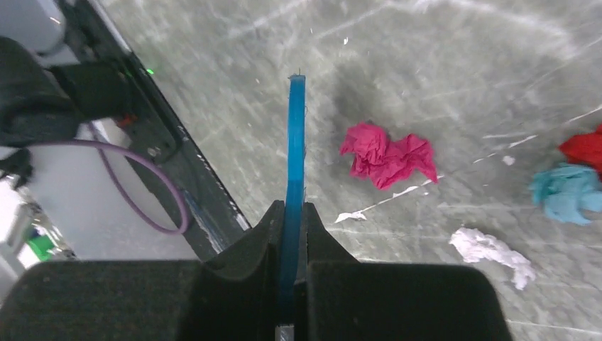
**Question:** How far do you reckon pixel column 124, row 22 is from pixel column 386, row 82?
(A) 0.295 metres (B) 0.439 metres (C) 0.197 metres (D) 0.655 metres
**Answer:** (A) 0.295 metres

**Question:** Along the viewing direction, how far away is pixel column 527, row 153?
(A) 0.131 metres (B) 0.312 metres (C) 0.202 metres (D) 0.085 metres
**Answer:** (C) 0.202 metres

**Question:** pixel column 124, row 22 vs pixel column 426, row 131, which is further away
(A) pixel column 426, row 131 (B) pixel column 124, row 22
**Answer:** (B) pixel column 124, row 22

